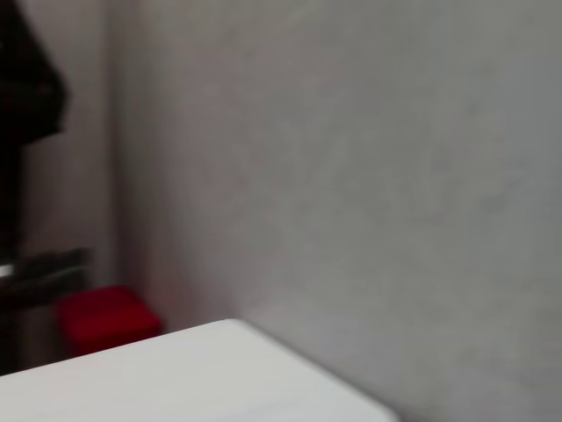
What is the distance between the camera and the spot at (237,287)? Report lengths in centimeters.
Around 95.1 cm.
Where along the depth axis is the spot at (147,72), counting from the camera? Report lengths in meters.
Around 1.220 m.
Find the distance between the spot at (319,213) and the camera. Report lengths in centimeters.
Maybe 72.4 cm.
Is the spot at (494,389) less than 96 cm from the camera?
Yep
